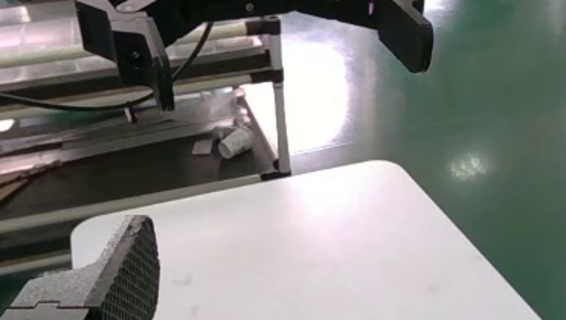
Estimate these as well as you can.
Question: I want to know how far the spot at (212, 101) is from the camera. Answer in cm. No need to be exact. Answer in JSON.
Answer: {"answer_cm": 213}

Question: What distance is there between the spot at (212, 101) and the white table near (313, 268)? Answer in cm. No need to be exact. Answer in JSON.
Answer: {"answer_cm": 125}

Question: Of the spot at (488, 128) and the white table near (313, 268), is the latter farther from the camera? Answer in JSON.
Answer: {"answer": false}

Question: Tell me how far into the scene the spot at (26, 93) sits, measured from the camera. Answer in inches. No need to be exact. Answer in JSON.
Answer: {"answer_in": 54}

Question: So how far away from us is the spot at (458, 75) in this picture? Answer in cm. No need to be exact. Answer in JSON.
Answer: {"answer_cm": 333}

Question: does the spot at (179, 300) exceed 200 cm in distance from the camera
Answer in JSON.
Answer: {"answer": false}

